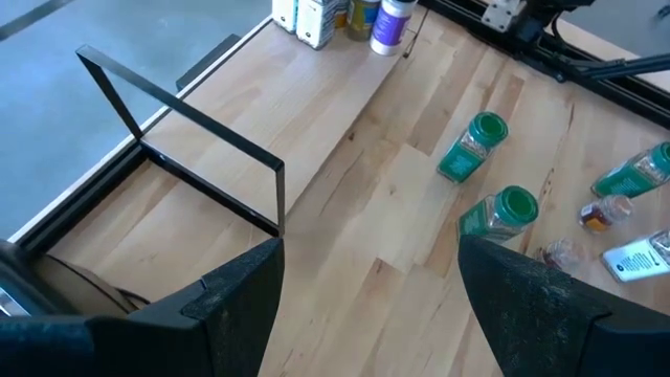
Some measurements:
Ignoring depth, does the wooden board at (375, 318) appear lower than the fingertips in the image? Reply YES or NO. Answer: YES
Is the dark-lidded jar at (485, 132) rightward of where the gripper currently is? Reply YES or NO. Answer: YES
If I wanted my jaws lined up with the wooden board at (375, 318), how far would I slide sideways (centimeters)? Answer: 3.3 centimeters to the right
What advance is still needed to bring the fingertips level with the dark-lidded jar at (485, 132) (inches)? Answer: ~12.1 inches
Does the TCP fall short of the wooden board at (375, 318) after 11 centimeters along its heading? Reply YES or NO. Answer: YES
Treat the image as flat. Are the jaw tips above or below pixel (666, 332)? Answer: above
